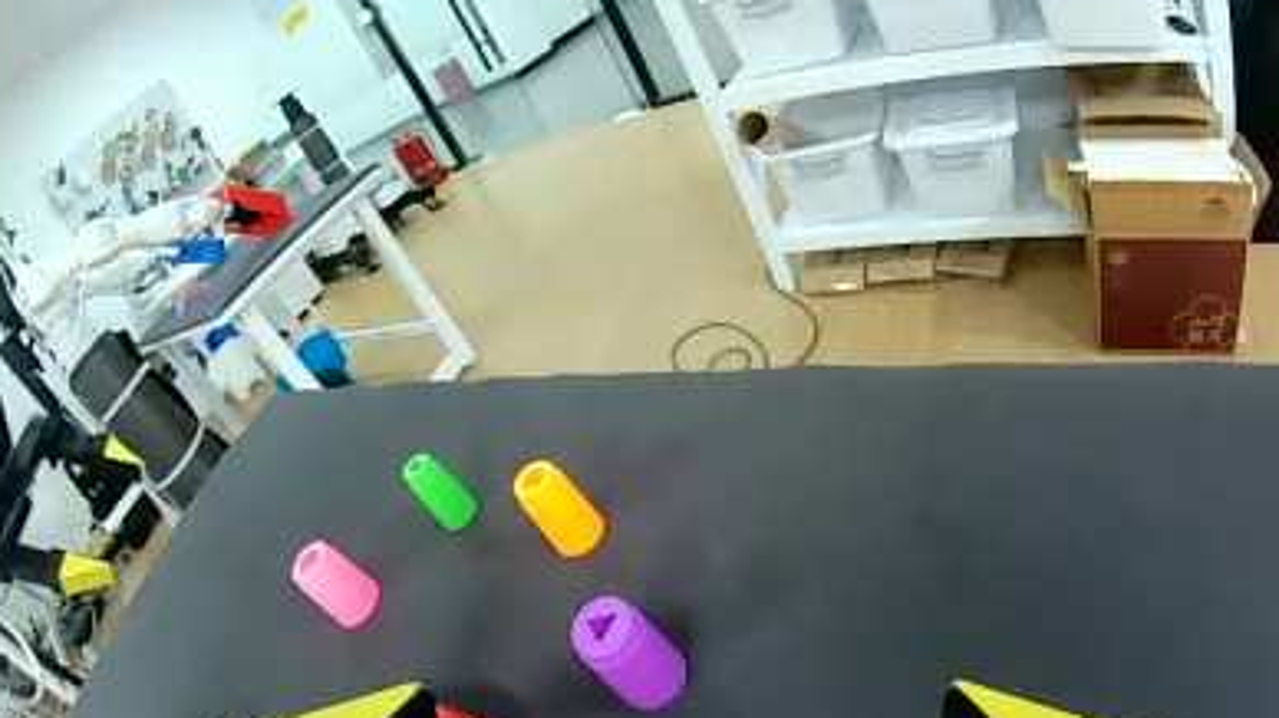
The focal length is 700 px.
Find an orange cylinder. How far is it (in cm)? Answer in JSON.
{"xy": [548, 498], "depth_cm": 38.2}
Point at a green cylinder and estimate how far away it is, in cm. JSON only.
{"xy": [433, 482], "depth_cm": 43.5}
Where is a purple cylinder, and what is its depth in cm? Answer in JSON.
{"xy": [614, 640], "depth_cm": 29.2}
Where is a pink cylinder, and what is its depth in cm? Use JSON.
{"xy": [337, 587], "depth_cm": 41.4}
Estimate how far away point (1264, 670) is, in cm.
21.0
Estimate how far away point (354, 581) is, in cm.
42.5
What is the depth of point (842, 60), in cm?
131.8
